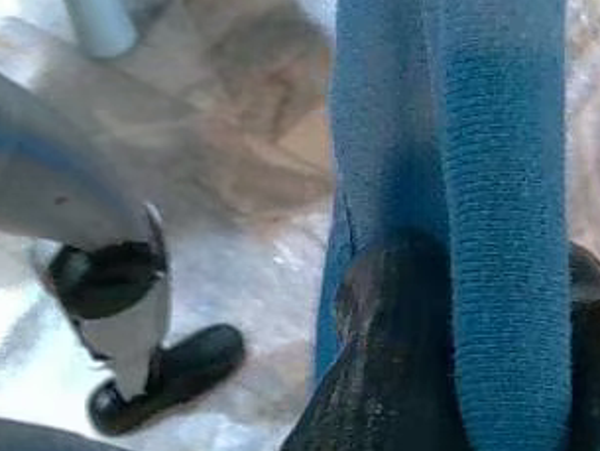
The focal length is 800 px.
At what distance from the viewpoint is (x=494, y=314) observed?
6.0 cm

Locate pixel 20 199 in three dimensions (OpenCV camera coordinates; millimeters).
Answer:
(-160, -14, 498)

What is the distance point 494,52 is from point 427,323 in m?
0.02

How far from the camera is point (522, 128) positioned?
6.2 cm

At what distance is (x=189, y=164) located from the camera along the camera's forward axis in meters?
1.12

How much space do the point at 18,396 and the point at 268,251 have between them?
1.090ft

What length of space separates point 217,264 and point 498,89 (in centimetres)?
98.4

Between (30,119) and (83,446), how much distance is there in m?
0.20

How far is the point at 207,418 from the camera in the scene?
36.80 inches

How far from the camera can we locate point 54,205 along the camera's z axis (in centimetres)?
52.0

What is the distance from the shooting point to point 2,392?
0.99 m

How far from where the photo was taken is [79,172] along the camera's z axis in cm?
53.1

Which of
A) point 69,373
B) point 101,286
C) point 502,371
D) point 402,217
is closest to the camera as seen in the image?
point 502,371

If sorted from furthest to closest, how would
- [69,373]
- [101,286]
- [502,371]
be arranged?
[69,373] > [101,286] > [502,371]

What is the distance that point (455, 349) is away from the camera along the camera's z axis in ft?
0.20

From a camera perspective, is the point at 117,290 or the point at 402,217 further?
the point at 117,290

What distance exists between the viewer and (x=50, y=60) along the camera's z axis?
124.6 centimetres

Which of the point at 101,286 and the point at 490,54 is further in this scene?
the point at 101,286

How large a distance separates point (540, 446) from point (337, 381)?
0.02 metres

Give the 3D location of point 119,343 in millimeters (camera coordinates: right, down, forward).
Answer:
(-148, 99, 696)

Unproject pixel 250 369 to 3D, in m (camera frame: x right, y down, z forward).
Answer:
(-0.056, 0.169, 0.960)

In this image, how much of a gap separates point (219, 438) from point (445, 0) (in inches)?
35.40

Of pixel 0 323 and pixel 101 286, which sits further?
pixel 0 323
